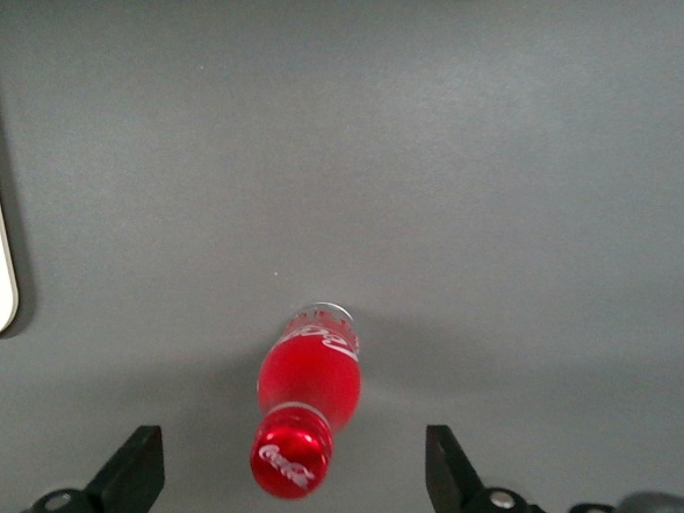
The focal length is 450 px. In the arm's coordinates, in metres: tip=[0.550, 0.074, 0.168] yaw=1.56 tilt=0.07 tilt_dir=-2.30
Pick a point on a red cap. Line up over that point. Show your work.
Red cap: at (293, 447)
Spot straight below the gripper: (289, 433)
Error right in the picture ≈ 0.002 m
Error up in the picture ≈ 0.000 m
Picture right, in the arm's axes = (cos(yaw), sin(yaw)) = (cos(1.56), sin(1.56)) = (0.011, 1.000)
Picture up, in the arm's axes = (-sin(yaw), cos(yaw)) = (-1.000, 0.011)
Move = error right * picture right + error up * picture up = 0.002 * (0.011, 1.000) + 0.000 * (-1.000, 0.011) = (0.000, 0.002) m
Target = tip + move = (0.550, 0.074) + (0.000, 0.002) = (0.550, 0.076) m
Length of the move = sqrt(0.000^2 + 0.002^2) = 0.002 m
Lined up already (within 0.02 m)? 0.002 < 0.02, so yes
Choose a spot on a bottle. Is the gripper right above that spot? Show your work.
Bottle: at (308, 378)
Spot straight below the gripper: (289, 433)
Error right in the picture ≈ 0.003 m
Error up in the picture ≈ 0.007 m
Picture right, in the arm's axes = (cos(yaw), sin(yaw)) = (cos(1.56), sin(1.56)) = (0.011, 1.000)
Picture up, in the arm's axes = (-sin(yaw), cos(yaw)) = (-1.000, 0.011)
Move = error right * picture right + error up * picture up = 0.003 * (0.011, 1.000) + 0.007 * (-1.000, 0.011) = (-0.007, 0.003) m
Target = tip + move = (0.550, 0.074) + (-0.007, 0.003) = (0.543, 0.077) m
Length of the move = sqrt((-0.007)^2 + 0.003^2) = 0.008 m
Lined up (within 0.02 m)? 0.008 < 0.02, so yes
